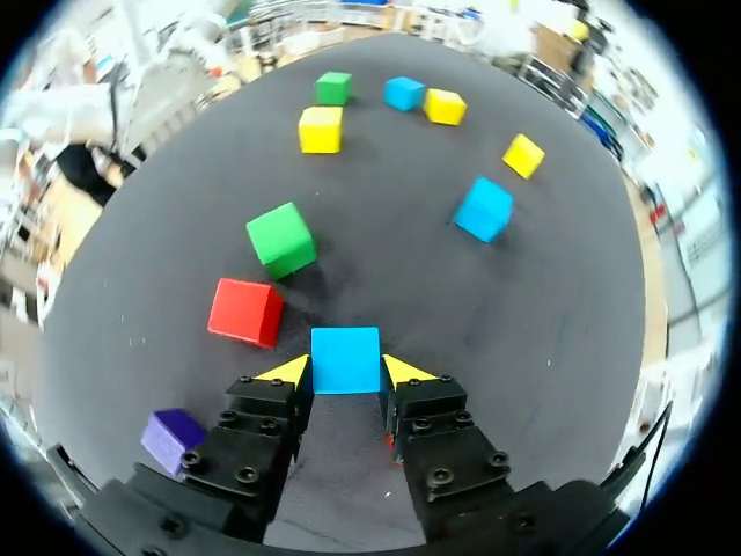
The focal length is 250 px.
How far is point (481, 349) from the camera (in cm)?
13.6
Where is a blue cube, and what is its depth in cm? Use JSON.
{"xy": [345, 353], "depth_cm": 10.1}
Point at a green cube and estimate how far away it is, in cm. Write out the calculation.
Position in the image: (279, 234)
Opposite edges: (257, 254), (307, 229)
Size in pixels = √((307 − 257)² + (254 − 229)²) = 56 px
Actual size ≈ 3.0 cm
Distance = focal length × actual size ÷ size in pixels = 250 × 3.0 ÷ 56 = 13.4 cm
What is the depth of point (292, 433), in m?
0.063
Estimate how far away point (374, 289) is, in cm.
15.0
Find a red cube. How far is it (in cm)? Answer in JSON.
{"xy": [246, 312], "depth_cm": 11.2}
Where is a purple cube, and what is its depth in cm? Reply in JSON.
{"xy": [174, 433], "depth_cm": 8.4}
